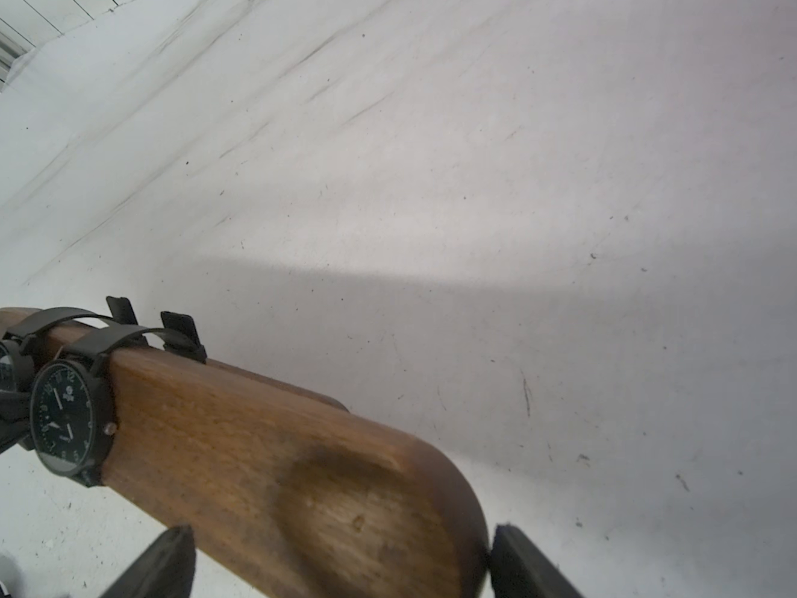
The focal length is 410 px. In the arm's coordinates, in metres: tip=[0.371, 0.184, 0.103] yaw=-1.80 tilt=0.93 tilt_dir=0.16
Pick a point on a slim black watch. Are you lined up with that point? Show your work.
Slim black watch: at (72, 406)
Where the gripper would land if it went straight down: (346, 549)
Error right in the picture ≈ -0.108 m
Error up in the picture ≈ 0.039 m
Picture right, in the arm's axes = (cos(yaw), sin(yaw)) = (cos(-1.80), sin(-1.80)) = (-0.227, -0.974)
Picture up, in the arm's axes = (-sin(yaw), cos(yaw)) = (0.974, -0.227)
Move = error right * picture right + error up * picture up = -0.108 * (-0.227, -0.974) + 0.039 * (0.974, -0.227) = (0.063, 0.096) m
Goal = tip + move = (0.371, 0.184) + (0.063, 0.096) = (0.434, 0.280) m
Length of the move = sqrt(0.063^2 + 0.096^2) = 0.115 m
Lined up (within 0.02 m)? 0.115 >= 0.02, so no
